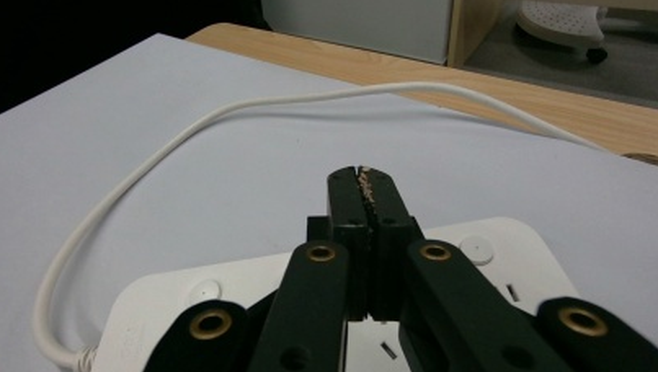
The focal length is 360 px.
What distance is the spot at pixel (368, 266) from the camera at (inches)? 3.1 inches
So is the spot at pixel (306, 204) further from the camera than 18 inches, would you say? No
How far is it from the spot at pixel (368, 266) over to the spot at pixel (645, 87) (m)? 1.652 metres
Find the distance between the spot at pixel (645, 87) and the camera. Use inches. 49.1 inches
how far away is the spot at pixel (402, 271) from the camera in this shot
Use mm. 72 millimetres
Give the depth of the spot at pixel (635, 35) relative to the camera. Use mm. 1498 millimetres
